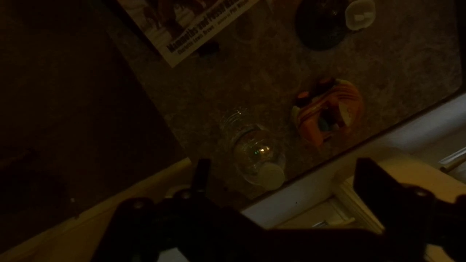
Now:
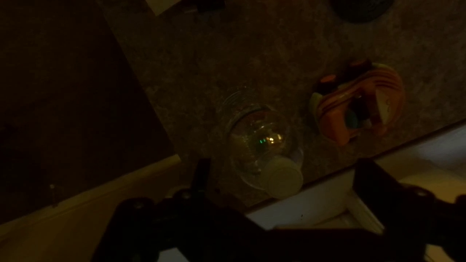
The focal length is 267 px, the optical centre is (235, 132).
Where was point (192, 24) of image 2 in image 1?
[196, 65]
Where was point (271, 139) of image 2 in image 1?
[262, 150]
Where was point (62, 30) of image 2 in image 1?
[70, 60]
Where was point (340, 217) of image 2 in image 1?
[328, 201]
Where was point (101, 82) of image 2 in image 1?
[109, 102]
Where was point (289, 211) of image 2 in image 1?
[285, 200]
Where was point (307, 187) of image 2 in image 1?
[297, 178]
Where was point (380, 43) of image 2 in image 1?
[341, 63]
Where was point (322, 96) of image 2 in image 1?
[300, 109]
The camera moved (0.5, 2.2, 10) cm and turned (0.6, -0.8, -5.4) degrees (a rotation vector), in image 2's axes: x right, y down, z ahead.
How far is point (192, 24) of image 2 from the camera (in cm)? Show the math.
In image 1: (196, 65)
Lens distortion: small
Without the rotation = (196, 65) rotated by (-0.6, 0.8, 5.4) degrees = (206, 65)
Shift in y = 65 - 24 = 41 px
Pixels from centre = 65 - 132 = -67 px
Depth = (focal length × move down - pixels from centre × move ahead) / shift = (267 × 2.2 - (-67) × 10) / 41 = (587.4 - (-670)) / 41 = 1257.4 / 41 = 30.7 cm
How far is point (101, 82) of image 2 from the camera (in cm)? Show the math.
In image 1: (109, 102)
Lens distortion: small
Without the rotation = (109, 102) rotated by (-0.6, 0.8, 5.4) degrees = (117, 94)
Shift in x = 117 - 101 = 16 px
Pixels from centre = 117 - 235 = -118 px
Depth = (focal length × move right - pixels from centre × move ahead) / shift = (267 × 0.5 - (-118) × 10) / 16 = (133.5 - (-1180)) / 16 = 1313.5 / 16 = 82.1 cm
